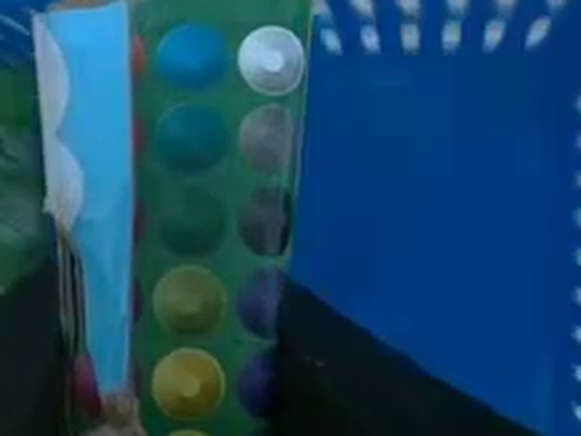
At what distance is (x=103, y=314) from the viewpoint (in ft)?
0.24

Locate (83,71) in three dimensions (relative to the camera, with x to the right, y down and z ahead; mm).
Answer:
(-19, -14, 75)

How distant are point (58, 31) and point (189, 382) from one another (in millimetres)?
36

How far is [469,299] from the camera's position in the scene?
21.8cm

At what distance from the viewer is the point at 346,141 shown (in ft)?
0.67

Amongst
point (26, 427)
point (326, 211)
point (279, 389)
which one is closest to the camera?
point (26, 427)

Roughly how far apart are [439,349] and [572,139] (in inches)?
2.32

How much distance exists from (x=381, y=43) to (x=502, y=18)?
0.03 meters

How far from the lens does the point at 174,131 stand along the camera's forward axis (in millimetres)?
75

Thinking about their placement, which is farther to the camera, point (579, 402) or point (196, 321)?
point (579, 402)

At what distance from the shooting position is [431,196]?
0.21m

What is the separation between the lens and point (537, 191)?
214 millimetres

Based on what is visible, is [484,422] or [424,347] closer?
[484,422]

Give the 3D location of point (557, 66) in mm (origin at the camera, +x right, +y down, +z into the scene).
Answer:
(59, -35, 205)

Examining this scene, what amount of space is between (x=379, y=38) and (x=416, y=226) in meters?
0.05

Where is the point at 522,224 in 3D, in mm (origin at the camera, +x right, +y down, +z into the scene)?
(53, 1, 216)

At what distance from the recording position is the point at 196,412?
78 millimetres

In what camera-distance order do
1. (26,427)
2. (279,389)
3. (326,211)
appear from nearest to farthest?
(26,427)
(279,389)
(326,211)

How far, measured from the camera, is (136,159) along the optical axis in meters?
0.07

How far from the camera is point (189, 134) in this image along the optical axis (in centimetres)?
7.6

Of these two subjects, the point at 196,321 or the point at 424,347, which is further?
the point at 424,347
